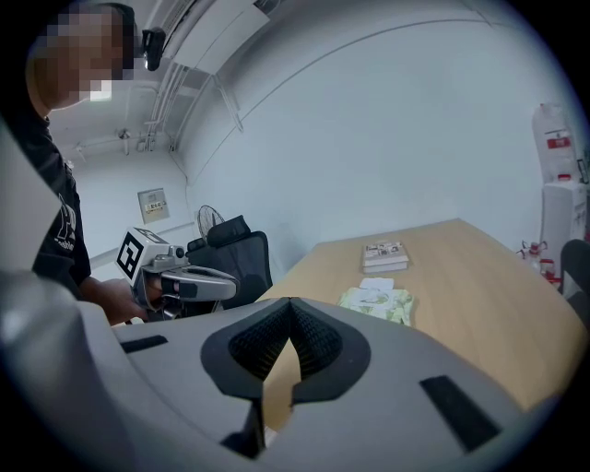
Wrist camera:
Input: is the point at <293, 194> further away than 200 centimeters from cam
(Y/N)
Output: N
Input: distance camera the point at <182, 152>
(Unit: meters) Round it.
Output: It's 2.11 meters away.
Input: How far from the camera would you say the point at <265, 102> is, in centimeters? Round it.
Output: Maybe 100 centimeters.
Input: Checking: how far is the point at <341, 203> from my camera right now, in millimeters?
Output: It's about 944 millimeters away.
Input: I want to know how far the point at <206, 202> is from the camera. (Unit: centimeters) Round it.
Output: Approximately 196 centimeters.
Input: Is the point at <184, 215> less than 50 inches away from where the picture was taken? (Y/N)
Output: N
